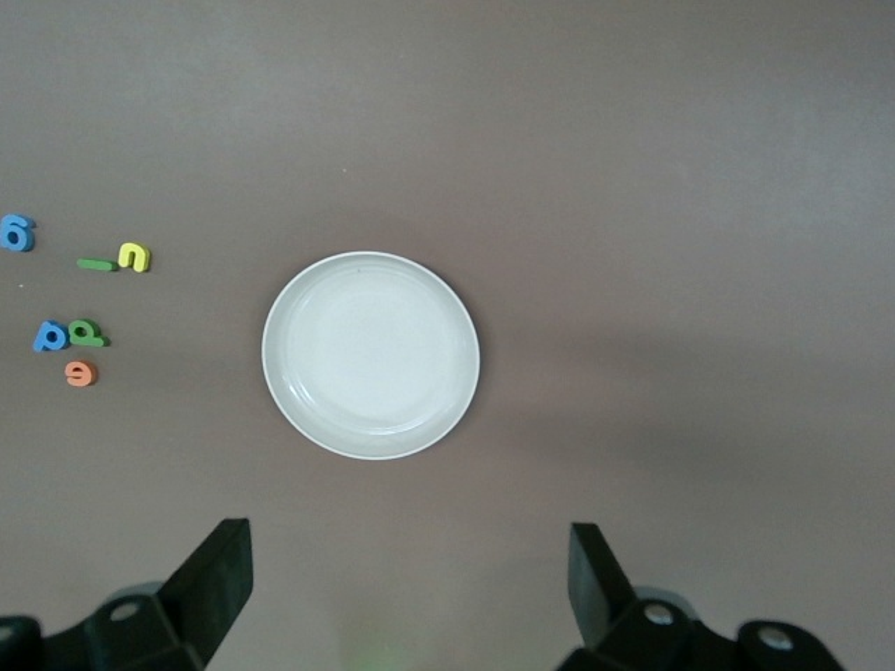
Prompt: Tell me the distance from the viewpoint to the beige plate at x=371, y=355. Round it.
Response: It's about 51 centimeters away.

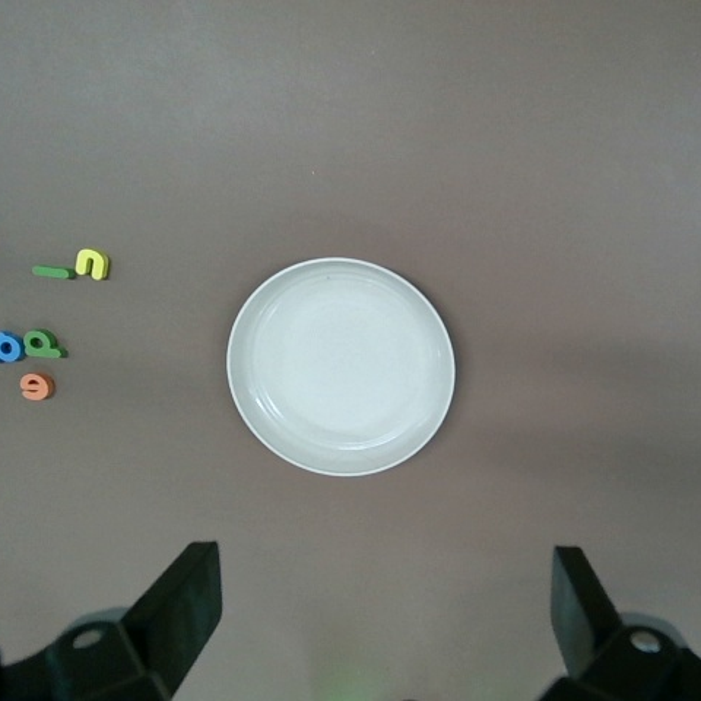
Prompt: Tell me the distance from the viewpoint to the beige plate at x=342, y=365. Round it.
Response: It's about 51 centimeters away.

